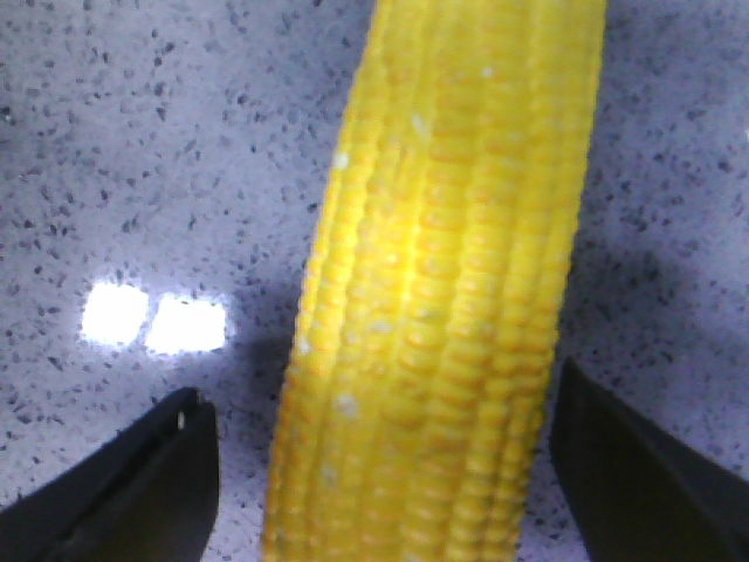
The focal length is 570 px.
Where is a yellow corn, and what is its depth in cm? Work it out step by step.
Location: (410, 415)
Endpoints: (311, 258), (560, 302)
Size in pixels = sqrt((560 - 311)**2 + (302 - 258)**2) = 253 px
Actual size ~ 4.7 cm
Depth = focal length * actual size / size in pixels = 570 * 4.7 / 253 = 10.6 cm
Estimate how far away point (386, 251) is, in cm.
9.8
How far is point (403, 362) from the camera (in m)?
0.098
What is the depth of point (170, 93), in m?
0.136
